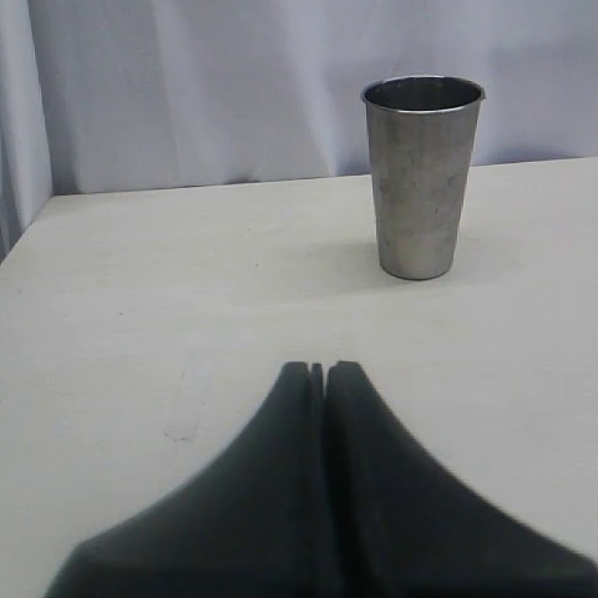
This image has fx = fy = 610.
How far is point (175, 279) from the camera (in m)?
0.513
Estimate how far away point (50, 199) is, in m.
0.662
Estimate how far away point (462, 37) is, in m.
0.619
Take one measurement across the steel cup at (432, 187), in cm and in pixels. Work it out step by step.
Actual span ~ 15.8 cm
Edges: (421, 76), (442, 274)
Span in pixels = sqrt((442 - 421)**2 + (274 - 76)**2) = 199 px
